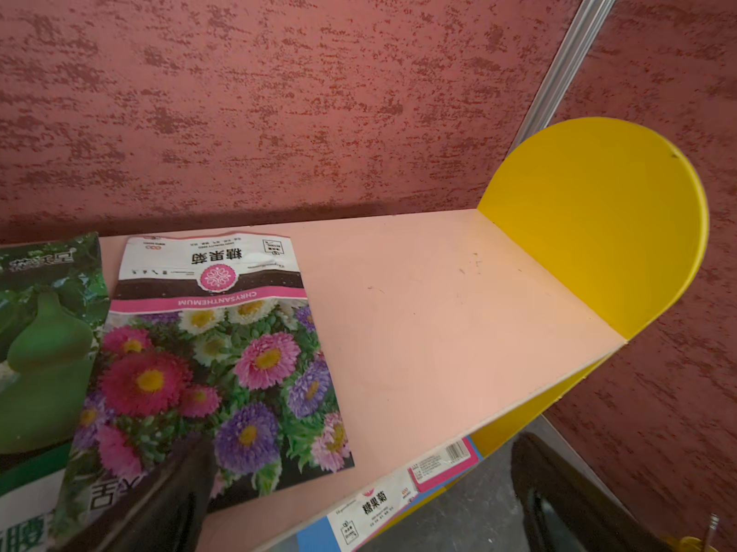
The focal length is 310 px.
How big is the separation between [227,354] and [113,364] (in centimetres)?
5.1

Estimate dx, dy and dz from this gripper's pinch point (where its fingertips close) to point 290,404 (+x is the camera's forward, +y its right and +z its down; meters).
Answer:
(0.062, -0.038, 0.012)

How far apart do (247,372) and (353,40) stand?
0.356m

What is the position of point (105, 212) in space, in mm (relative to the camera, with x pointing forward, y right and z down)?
(323, -281, -64)

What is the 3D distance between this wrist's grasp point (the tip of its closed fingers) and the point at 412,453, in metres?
0.079

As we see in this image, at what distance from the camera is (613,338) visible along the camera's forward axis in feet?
0.904

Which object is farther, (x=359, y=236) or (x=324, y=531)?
(x=324, y=531)

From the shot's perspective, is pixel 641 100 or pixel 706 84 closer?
pixel 706 84

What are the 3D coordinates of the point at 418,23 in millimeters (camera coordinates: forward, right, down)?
(380, 60, -291)

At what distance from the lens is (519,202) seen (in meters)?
0.347

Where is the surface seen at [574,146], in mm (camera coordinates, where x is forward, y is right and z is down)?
(291, 189, -112)

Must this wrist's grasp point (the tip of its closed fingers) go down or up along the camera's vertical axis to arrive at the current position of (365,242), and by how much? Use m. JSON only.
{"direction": "up", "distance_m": 0.079}

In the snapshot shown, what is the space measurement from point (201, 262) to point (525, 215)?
319 mm

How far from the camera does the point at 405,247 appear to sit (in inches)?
11.53

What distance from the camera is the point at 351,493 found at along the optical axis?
0.141 metres

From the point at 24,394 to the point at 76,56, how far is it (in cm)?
25.5

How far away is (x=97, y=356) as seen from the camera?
0.147 m

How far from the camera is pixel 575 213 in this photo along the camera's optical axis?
11.81 inches

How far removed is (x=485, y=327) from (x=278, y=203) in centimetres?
31.9

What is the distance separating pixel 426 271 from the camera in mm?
274

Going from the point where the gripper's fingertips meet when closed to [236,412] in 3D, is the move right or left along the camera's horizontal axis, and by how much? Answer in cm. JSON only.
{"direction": "left", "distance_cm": 6.2}

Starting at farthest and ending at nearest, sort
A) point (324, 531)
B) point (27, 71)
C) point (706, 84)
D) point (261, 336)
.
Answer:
point (706, 84), point (324, 531), point (27, 71), point (261, 336)

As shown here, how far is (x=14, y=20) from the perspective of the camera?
0.215 meters

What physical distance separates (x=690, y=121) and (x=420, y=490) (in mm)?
628

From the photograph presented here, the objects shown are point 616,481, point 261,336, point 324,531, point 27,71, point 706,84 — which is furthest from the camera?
point 616,481

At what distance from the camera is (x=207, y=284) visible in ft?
0.660
